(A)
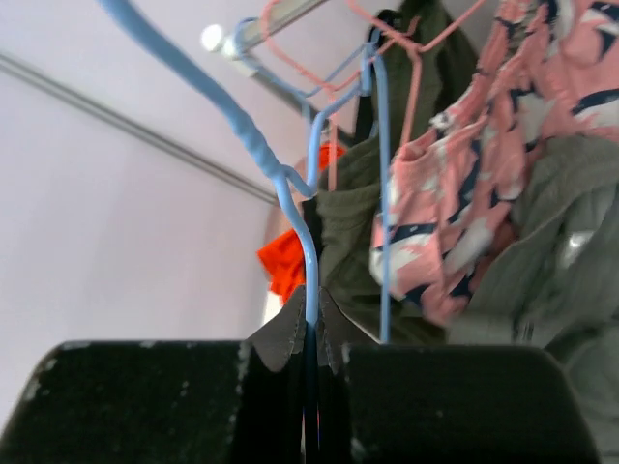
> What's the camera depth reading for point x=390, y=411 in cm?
3.8 cm.
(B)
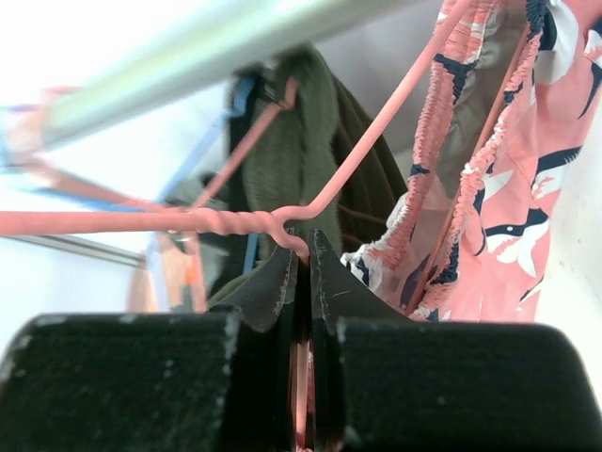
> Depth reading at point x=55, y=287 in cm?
78.9 cm.
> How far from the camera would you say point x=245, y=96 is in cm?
37.2 cm.
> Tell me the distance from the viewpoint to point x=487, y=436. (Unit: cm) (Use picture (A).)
3.7 cm.
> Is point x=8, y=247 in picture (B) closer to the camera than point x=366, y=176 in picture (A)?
No.
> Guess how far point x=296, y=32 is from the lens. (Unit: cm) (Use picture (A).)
71.0 cm.
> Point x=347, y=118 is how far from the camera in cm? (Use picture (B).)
38.9 cm.
